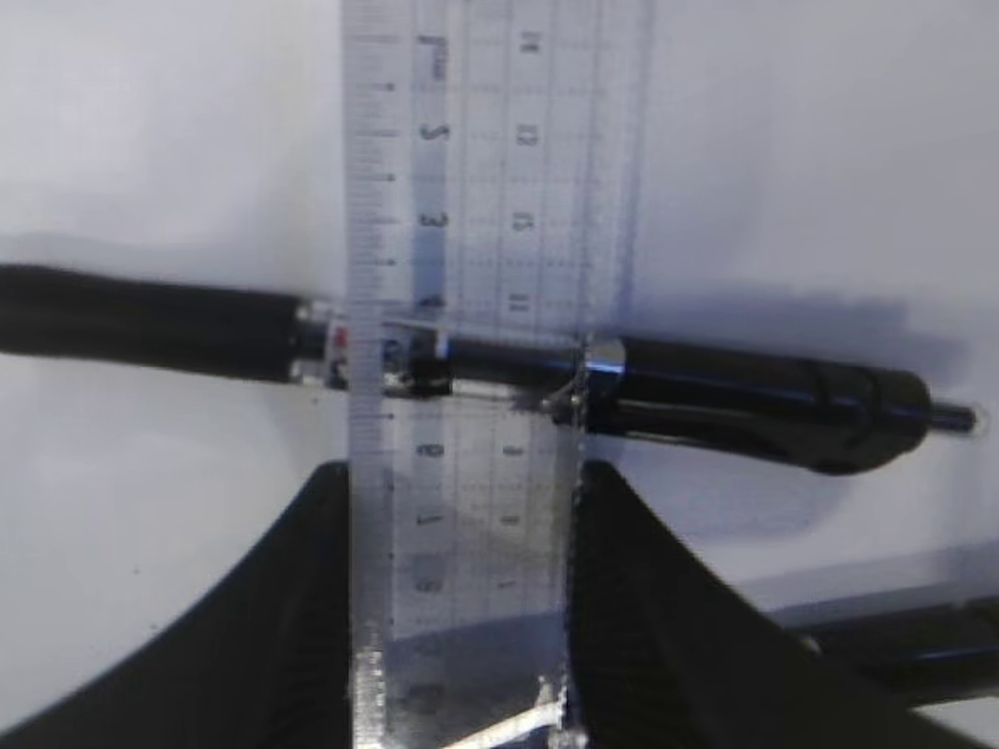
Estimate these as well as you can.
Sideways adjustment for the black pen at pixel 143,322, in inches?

1.5 left

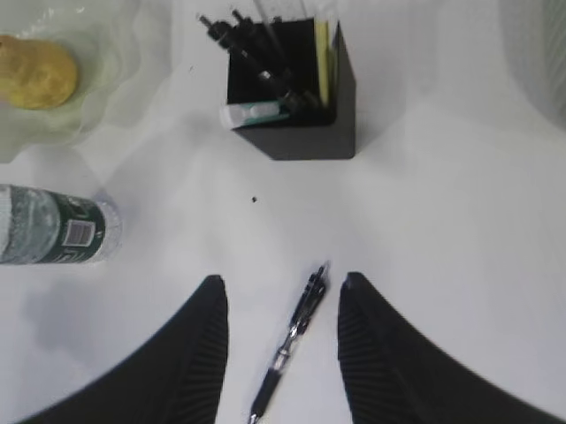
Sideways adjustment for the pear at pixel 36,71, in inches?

8.5 left

